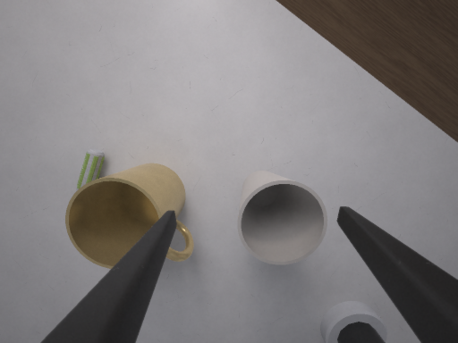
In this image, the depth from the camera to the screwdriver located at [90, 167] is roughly 25.7 centimeters.
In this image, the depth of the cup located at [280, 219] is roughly 23.7 centimeters.
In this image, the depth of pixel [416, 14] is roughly 106.5 centimeters.
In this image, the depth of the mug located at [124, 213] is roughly 27.4 centimeters.
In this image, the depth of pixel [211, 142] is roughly 27.0 centimeters.
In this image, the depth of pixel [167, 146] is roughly 27.1 centimeters.
